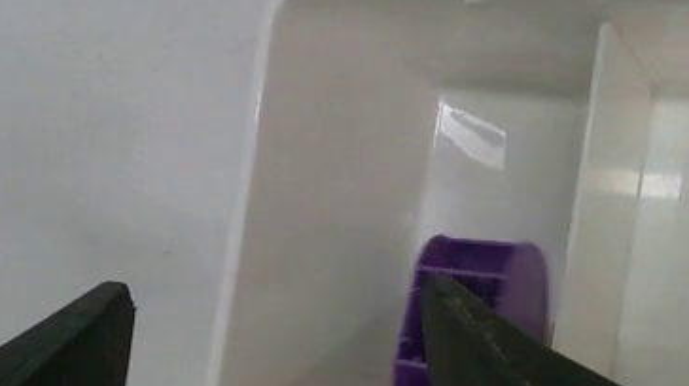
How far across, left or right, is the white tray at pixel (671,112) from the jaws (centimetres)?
right by 12.0cm

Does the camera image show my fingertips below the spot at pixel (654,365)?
no

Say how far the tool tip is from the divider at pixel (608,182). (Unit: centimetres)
~10.3cm

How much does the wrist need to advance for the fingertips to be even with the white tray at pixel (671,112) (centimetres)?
~8.7cm

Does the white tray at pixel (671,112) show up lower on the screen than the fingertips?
no

